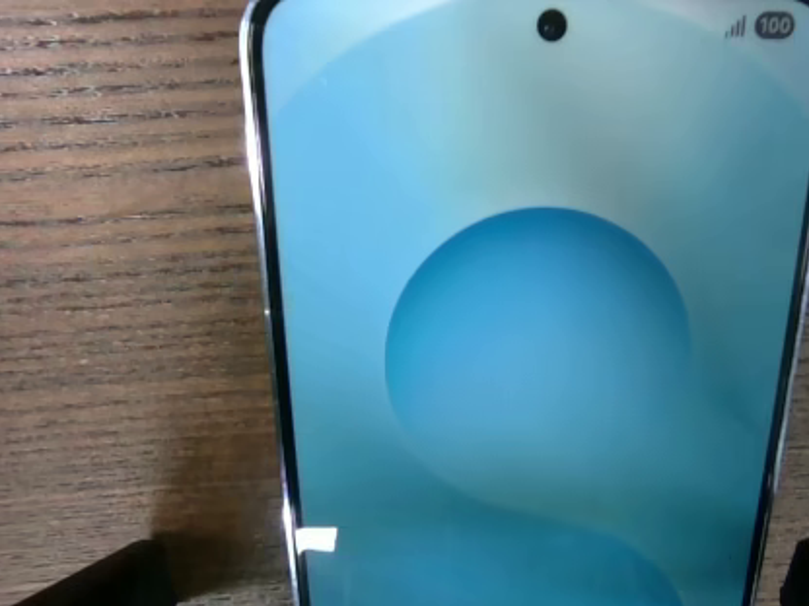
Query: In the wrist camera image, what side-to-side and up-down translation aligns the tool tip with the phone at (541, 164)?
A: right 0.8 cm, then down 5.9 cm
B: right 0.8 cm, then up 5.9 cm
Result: B
